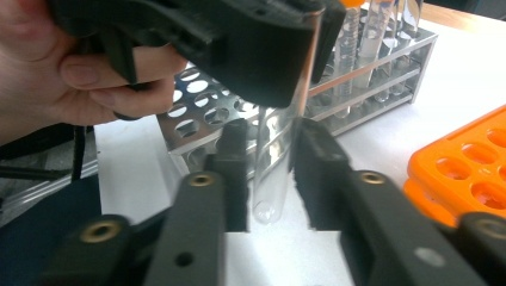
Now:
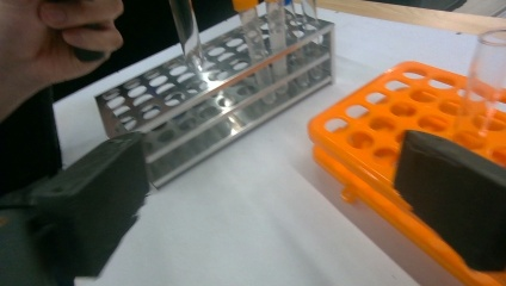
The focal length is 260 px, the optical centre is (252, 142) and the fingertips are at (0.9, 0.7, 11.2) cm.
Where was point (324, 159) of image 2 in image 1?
[416, 195]
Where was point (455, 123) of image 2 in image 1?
out of view
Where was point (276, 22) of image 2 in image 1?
[374, 25]
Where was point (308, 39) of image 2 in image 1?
[403, 52]
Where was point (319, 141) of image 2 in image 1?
[423, 179]
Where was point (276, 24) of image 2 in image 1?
[373, 28]
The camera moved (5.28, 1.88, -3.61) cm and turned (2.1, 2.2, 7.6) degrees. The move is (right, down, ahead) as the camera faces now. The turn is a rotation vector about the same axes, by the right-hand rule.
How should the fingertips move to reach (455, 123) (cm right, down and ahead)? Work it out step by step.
Same point in image 1: out of view, so can't triangulate
Estimated depth ~ 16.5 cm
Right of the camera ~ 13.0 cm
Down from the camera ~ -1.3 cm
Offset = (right, down, depth) - fingertips = (13.0, -1.3, 16.5) - (0.9, 0.7, 11.2) = (12.1, -2.0, 5.3) cm
Between the fingers? no
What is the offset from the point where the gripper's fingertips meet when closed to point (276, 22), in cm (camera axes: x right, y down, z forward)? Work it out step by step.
Same point in image 1: (374, 25)
Lens distortion: small
With the camera's turn undone = (374, 25) rotated by (-2.1, -2.2, -7.6) degrees = (345, 24)
Disparity in x = 345 - 276 = 69 px
Pixels from centre = 345 - 252 = 93 px
Depth = (focal length * move right - pixels from centre * move ahead) / disparity = (260 * 5.28 - 93 * (-3.61)) / 69 = (1372.8 - (-335.73)) / 69 = 1708.53 / 69 = 24.8 cm
Right of the camera ~ 2.3 cm
Down from the camera ~ -11.6 cm
Offset = (right, down, depth) - fingertips = (2.3, -11.6, 24.8) - (0.9, 0.7, 11.2) = (1.4, -12.3, 13.6) cm
Between the fingers? no
